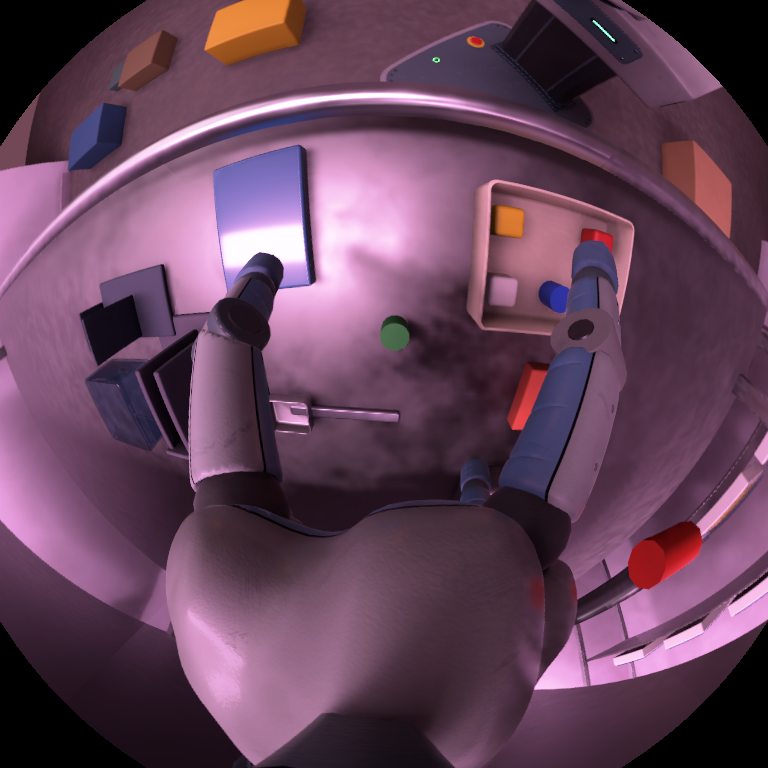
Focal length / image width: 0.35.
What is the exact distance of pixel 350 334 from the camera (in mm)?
262

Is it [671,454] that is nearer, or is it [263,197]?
[263,197]

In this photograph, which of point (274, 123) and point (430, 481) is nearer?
point (274, 123)

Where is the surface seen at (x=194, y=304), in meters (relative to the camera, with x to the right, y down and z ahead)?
(-0.214, -0.090, 0.247)

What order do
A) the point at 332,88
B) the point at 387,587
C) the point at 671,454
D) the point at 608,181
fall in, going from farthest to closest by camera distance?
the point at 671,454 > the point at 608,181 > the point at 332,88 > the point at 387,587

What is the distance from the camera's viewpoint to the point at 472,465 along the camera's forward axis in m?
0.180

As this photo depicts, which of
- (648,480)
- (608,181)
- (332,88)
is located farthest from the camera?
(648,480)

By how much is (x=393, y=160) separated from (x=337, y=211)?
6.7 centimetres

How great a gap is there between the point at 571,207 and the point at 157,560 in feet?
8.171

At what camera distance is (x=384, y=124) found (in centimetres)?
15.5

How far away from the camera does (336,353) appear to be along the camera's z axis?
27.3 cm

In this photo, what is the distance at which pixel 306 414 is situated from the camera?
307 mm

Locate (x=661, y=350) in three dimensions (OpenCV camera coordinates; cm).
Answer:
(39.0, -4.7, 23.7)

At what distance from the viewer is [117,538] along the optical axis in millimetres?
1156

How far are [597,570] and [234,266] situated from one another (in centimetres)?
409.4

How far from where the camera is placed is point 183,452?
221mm

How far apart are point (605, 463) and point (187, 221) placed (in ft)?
2.260

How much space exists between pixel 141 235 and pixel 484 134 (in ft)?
1.249

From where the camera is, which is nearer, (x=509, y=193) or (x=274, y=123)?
(x=274, y=123)

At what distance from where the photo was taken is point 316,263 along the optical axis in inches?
8.88

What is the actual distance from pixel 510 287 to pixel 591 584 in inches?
149.45

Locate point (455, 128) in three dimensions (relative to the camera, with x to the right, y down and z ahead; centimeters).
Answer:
(6.1, -21.7, 15.2)

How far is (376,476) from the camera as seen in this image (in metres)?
0.371
